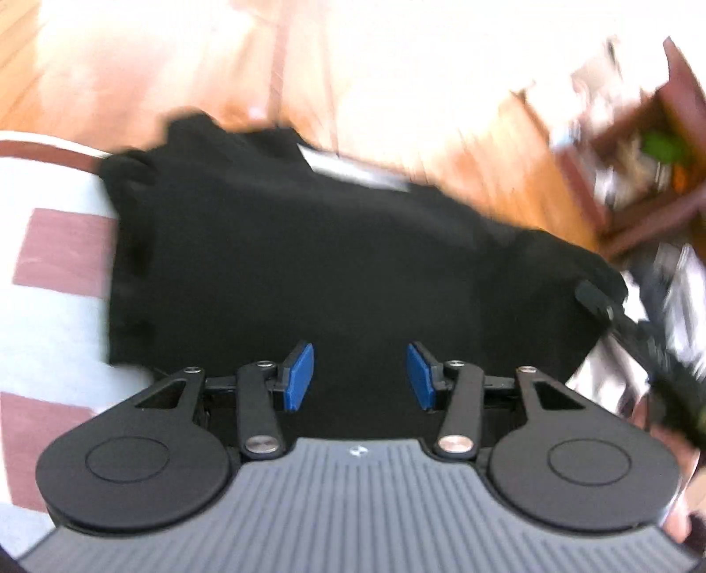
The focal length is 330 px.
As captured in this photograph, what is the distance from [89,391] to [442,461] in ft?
0.680

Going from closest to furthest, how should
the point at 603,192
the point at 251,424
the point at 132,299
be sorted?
1. the point at 251,424
2. the point at 132,299
3. the point at 603,192

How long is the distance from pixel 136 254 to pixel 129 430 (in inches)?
6.64

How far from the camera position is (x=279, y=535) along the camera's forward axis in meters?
0.042

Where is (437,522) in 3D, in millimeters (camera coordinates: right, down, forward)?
(13, 40, 45)

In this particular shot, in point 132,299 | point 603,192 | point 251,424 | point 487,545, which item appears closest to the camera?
point 487,545

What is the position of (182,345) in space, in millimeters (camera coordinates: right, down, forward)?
(-113, 35, 184)

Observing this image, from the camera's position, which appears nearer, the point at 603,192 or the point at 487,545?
the point at 487,545

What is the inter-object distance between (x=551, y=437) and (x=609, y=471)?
0.017m

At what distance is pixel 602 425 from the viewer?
6.1 cm

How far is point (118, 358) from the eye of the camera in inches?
6.50

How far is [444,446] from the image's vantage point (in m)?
0.064

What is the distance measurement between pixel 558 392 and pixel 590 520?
0.048 meters

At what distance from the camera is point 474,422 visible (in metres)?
0.072

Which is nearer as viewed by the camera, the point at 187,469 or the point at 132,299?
the point at 187,469

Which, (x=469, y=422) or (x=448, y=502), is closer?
(x=448, y=502)

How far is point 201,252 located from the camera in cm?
19.6

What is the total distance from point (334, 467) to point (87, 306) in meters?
0.206

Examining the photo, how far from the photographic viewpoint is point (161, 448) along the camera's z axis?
56 millimetres

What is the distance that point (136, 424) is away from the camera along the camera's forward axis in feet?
0.201

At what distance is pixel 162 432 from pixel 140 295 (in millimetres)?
154

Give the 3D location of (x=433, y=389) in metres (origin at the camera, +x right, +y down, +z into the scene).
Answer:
(0.023, 0.032, 0.103)

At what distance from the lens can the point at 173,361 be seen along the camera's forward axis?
18.1 cm
